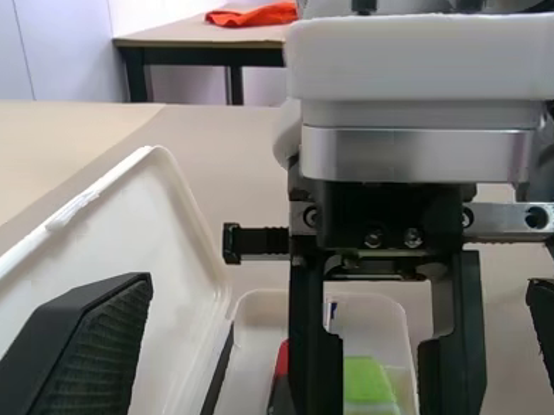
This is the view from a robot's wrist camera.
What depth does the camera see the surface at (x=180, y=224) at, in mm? Looks like 274 millimeters.
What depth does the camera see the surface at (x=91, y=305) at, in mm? Looks like 78 millimeters.
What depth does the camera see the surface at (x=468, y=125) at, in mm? Looks like 101 millimeters.
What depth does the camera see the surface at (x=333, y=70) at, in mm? Looks like 99 millimeters.
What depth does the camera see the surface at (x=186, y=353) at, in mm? Looks like 248 millimeters.
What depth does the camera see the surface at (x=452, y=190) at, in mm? Looks like 139 millimeters.
